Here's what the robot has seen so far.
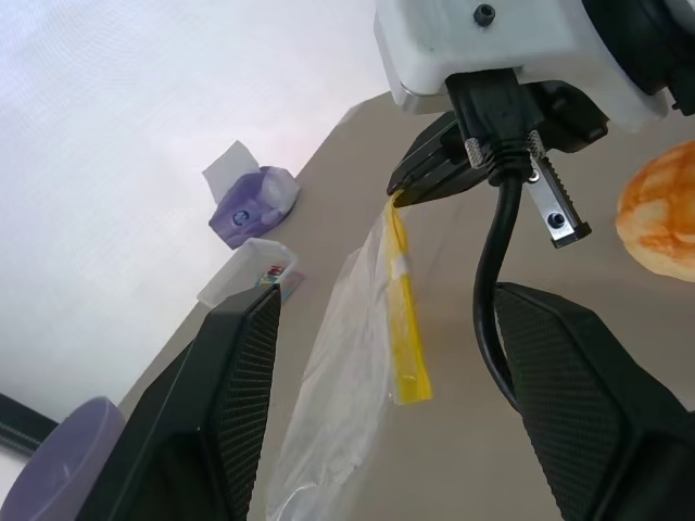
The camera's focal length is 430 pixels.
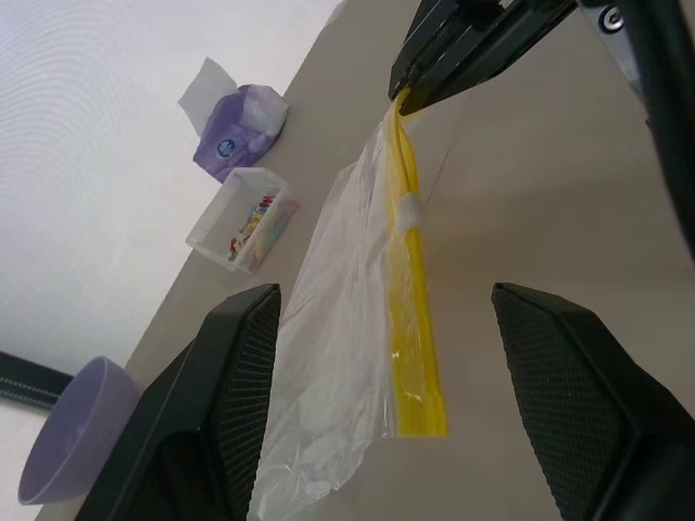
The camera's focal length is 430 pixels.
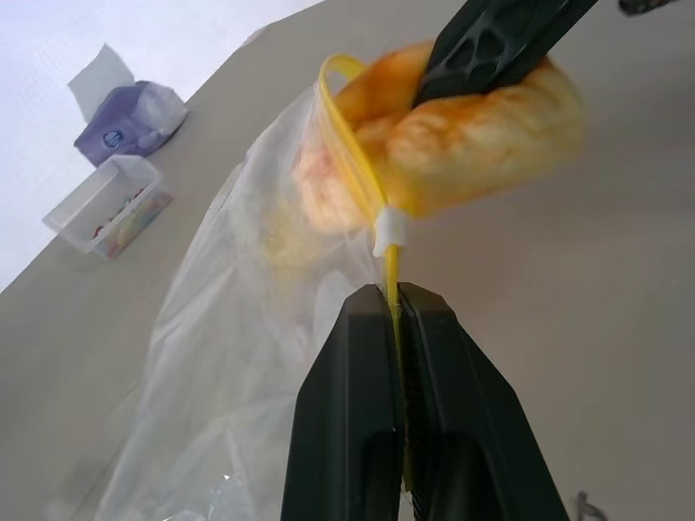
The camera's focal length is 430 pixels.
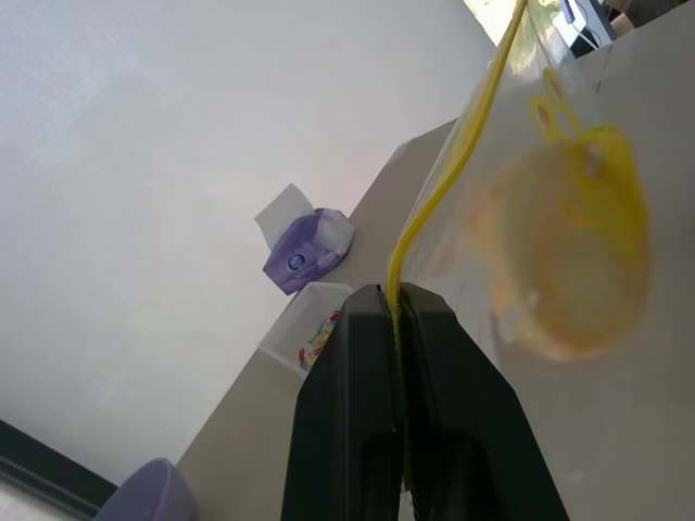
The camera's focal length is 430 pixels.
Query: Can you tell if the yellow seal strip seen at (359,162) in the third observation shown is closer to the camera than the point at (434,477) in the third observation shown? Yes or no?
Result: no
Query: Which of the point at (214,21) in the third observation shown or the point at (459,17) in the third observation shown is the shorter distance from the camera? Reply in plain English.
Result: I'd say the point at (459,17) in the third observation shown.
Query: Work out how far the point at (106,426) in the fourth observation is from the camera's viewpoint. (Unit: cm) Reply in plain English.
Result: It's roughly 71.9 cm from the lens.
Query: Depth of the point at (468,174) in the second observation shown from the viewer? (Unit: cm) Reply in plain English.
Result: About 26.7 cm from the camera.
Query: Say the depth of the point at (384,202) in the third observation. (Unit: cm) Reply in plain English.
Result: Estimated at 10.0 cm.
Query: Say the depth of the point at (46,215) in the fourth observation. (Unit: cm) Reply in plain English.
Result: Depth: 68.7 cm.
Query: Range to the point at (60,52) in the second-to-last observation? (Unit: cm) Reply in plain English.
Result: Around 70.8 cm.
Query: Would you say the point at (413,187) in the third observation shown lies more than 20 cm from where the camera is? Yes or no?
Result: no
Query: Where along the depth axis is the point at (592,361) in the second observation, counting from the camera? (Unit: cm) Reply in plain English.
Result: Close to 6.7 cm.
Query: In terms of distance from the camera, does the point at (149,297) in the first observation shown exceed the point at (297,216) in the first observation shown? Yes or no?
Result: yes
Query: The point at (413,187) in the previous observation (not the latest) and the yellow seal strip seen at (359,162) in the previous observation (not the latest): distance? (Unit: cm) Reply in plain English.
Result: About 1.6 cm apart.
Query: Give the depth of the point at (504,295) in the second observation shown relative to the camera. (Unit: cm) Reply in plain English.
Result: Depth: 10.0 cm.
